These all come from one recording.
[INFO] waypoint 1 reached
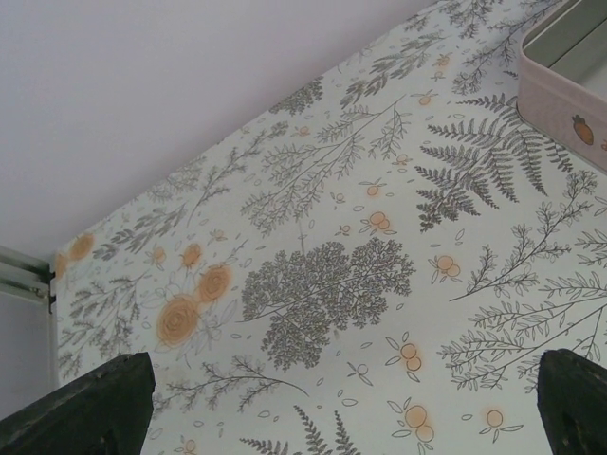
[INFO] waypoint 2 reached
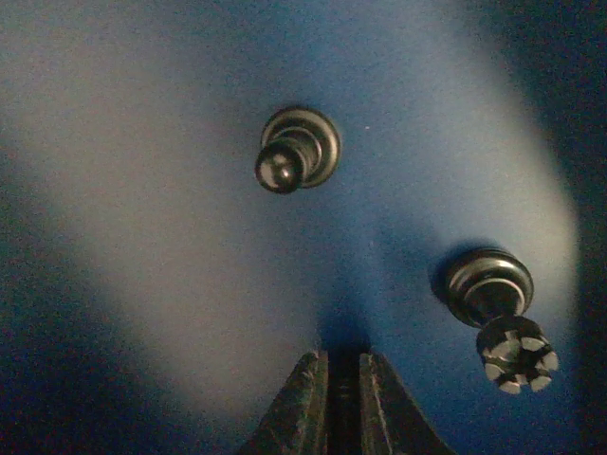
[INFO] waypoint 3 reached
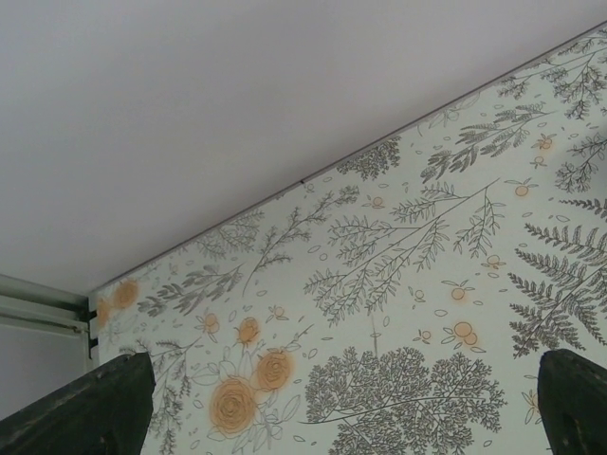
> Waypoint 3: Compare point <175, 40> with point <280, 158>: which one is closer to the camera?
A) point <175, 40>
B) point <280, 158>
A
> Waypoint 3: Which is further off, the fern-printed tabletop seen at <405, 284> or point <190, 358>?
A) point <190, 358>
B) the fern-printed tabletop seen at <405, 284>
A
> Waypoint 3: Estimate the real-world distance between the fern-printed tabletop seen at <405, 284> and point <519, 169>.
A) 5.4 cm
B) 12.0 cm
B
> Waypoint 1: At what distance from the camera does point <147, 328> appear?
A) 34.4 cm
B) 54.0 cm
A
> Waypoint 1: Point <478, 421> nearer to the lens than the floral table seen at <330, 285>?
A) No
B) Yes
B
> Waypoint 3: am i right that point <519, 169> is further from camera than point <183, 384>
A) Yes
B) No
B
